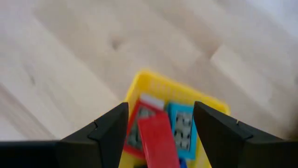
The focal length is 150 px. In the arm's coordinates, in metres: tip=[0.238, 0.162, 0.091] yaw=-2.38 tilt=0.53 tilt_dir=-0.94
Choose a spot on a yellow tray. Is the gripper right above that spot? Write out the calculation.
Yellow tray: pixel (160, 84)
Where the gripper would land: (152, 108)
Gap right in the image ≈ 0.009 m
Gap up in the image ≈ 0.028 m
Image right, in the arm's axes = (cos(yaw), sin(yaw)) = (cos(-2.38), sin(-2.38)) = (-0.724, -0.690)
Image up, in the arm's axes = (-sin(yaw), cos(yaw)) = (0.690, -0.724)
Move = gap right · image right + gap up · image up = 0.009 · (-0.724, -0.690) + 0.028 · (0.690, -0.724) = (0.013, -0.026) m
Goal = tip + move = (0.238, 0.162) + (0.013, -0.026) = (0.251, 0.136) m
Distance to move = √(0.013² + (-0.026)²) = 0.029 m
Lined up (within 0.02 m)? 0.029 ≥ 0.02, so no
